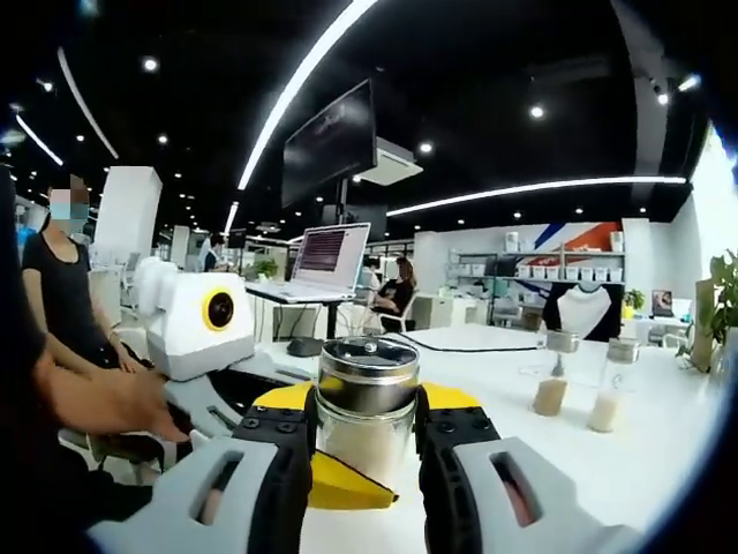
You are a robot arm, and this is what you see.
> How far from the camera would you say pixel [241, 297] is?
The camera is 5.9 in from pixel [241, 297].
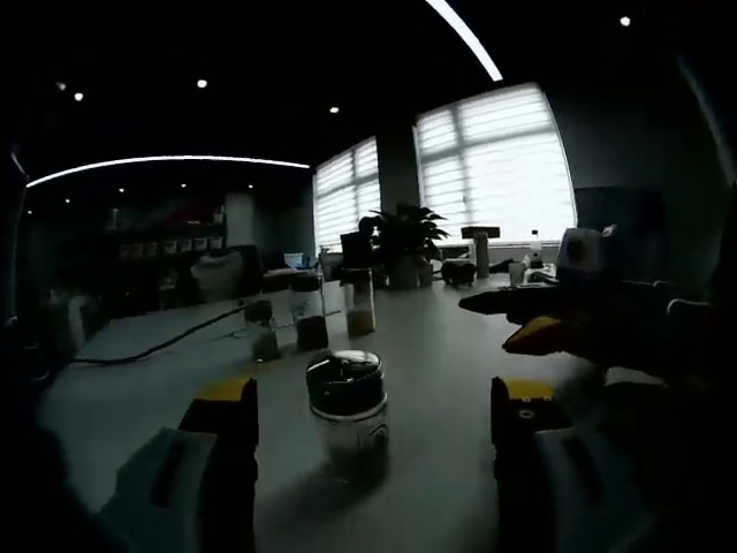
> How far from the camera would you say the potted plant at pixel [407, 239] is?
The camera is 39.2 in from the potted plant at pixel [407, 239].
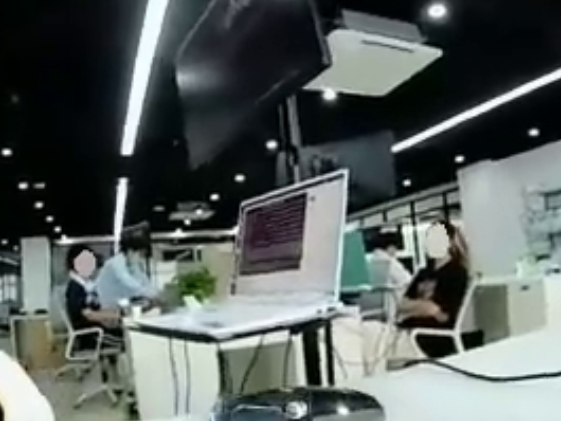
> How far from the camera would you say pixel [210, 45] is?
The camera is 38.4 in from pixel [210, 45].
